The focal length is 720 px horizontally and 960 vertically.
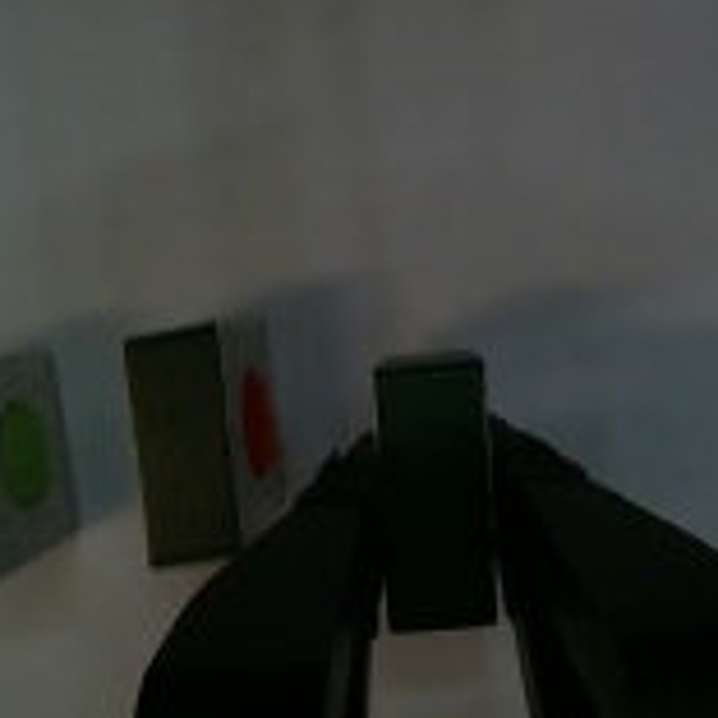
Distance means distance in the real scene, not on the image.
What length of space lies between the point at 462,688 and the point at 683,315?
0.282ft

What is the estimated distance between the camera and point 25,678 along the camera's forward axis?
0.635 feet

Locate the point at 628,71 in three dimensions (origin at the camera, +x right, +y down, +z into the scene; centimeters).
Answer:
(6.2, -5.0, 16.4)

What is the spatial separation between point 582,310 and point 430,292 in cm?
3.6

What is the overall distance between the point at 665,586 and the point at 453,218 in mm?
101

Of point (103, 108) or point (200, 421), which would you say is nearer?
point (200, 421)

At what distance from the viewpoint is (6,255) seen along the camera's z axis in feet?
0.612

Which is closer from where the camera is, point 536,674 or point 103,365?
point 536,674

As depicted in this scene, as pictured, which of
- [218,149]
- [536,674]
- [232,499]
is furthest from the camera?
[218,149]

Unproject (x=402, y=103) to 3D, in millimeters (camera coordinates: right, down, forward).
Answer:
(11, -45, 171)

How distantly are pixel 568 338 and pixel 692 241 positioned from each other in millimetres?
33

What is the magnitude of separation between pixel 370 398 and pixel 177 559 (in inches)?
2.08

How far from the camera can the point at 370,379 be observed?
0.176 m

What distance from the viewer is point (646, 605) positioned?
3.08 inches

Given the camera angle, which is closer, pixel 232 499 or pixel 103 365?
pixel 232 499

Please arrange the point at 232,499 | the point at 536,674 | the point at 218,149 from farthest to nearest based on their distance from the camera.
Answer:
the point at 218,149, the point at 232,499, the point at 536,674

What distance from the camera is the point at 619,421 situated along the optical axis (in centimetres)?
16.8

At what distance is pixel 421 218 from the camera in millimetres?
172

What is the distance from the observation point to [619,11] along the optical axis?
16.3 cm

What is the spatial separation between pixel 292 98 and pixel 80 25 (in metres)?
0.055

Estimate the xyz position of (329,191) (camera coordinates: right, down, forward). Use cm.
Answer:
(-0.7, -3.0, 17.5)

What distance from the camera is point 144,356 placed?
0.154 meters

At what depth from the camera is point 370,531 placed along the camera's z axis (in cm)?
10.8
